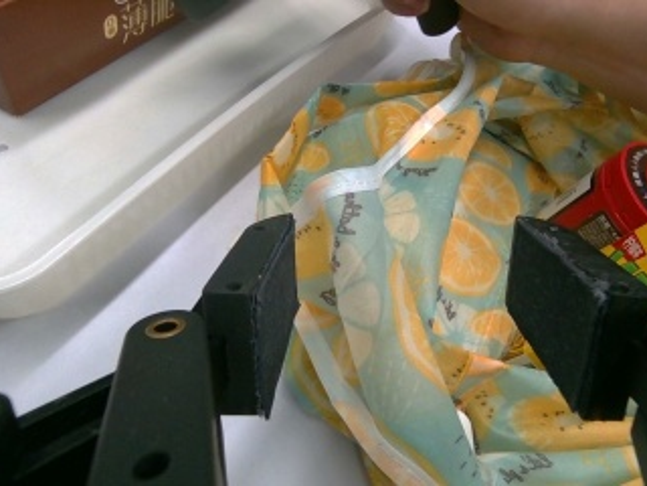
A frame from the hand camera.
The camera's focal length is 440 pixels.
Q1. how far is it the spot at pixel (334, 320) to the spot at pixel (73, 148)
(Unit: millimetres)
A1. 146mm

Q2. Give me the depth of the spot at pixel (488, 203). (Unit: millimetres)
A2. 267mm

Q3. How far from the camera would you say the can at (639, 187) is in millimetres?
A3. 198mm

Q4. what is distance of the spot at pixel (140, 292) to the camera
(Unit: millimetres)
A4. 187mm

Q5. Which is nearer to us in this shot, the spot at pixel (318, 156) or the spot at pixel (334, 320)?
A5. the spot at pixel (334, 320)

Q6. What's farther from the viewpoint: the spot at pixel (73, 148) or the spot at pixel (314, 187)?
A6. the spot at pixel (73, 148)

Q7. Q: distance between the spot at pixel (318, 156) and the can at (639, 187) in millimetres?
A7. 155mm

Q8. how far between the spot at pixel (488, 203) and the spot at pixel (140, 292)
(Unit: millimetres)
A8. 201mm

